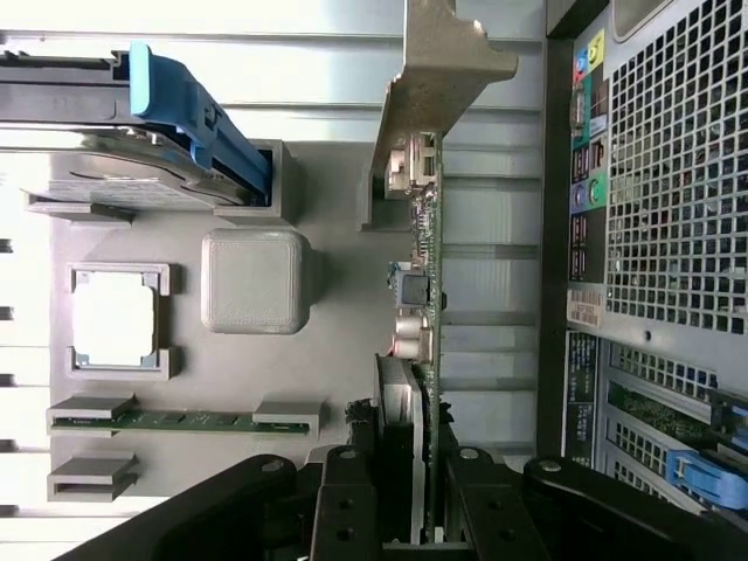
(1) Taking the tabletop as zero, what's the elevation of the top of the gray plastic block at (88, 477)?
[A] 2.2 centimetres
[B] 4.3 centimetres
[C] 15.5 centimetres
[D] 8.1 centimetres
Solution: [A] 2.2 centimetres
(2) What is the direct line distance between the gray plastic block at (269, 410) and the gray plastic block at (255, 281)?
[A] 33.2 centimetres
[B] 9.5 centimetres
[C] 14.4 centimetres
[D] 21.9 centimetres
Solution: [C] 14.4 centimetres
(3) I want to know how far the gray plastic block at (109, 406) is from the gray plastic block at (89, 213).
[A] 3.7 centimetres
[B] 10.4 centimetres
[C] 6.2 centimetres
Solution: [B] 10.4 centimetres
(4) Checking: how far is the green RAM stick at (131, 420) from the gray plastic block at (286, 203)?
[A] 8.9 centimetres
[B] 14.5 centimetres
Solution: [B] 14.5 centimetres
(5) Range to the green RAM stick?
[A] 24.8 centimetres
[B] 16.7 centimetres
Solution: [A] 24.8 centimetres
